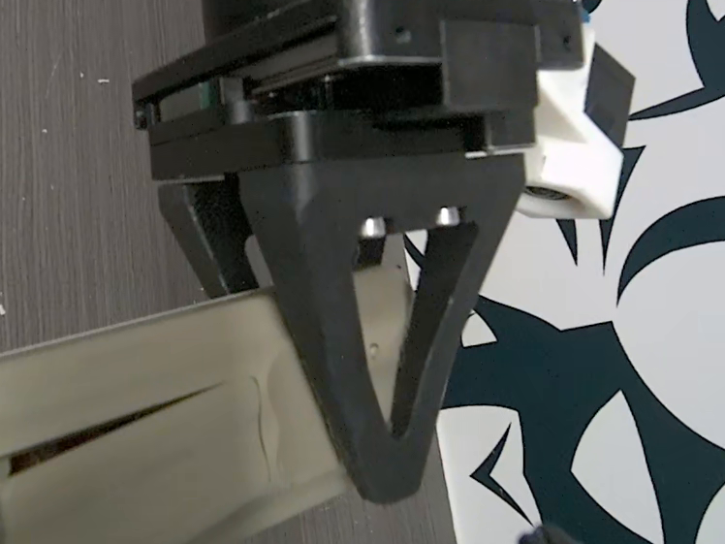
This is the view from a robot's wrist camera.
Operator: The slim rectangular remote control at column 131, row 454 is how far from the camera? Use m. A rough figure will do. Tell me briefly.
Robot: Looks like 0.12 meters.
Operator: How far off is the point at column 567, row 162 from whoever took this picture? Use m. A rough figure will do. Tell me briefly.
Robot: 0.20 meters.
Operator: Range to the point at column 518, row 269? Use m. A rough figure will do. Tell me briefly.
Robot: 0.69 meters, roughly.
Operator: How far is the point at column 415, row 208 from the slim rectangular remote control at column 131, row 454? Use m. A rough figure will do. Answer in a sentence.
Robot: I get 0.07 meters.
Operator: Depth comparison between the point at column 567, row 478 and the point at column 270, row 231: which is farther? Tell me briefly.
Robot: The point at column 567, row 478.
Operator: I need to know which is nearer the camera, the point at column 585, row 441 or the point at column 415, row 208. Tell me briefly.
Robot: Going with the point at column 415, row 208.
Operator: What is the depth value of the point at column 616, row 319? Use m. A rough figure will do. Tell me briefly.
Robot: About 0.64 meters.
